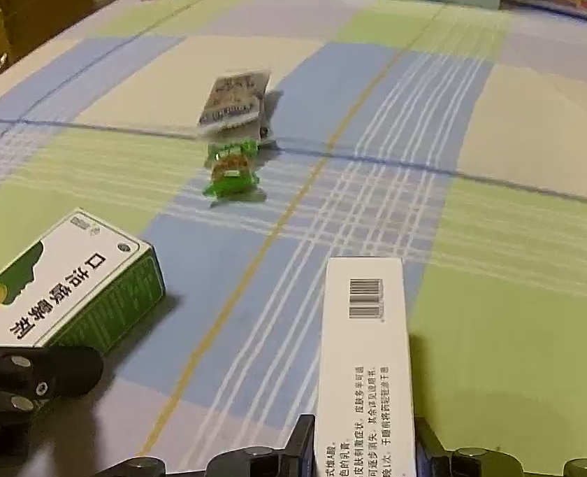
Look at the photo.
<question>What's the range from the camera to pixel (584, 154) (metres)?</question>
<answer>0.294 m</answer>
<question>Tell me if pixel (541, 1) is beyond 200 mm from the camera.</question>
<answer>Yes</answer>
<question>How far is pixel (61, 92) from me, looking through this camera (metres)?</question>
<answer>0.440 m</answer>
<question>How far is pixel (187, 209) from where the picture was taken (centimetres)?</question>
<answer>28.2 cm</answer>
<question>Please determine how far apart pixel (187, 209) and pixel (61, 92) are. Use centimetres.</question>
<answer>25.4 cm</answer>
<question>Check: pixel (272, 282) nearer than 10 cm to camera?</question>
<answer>No</answer>
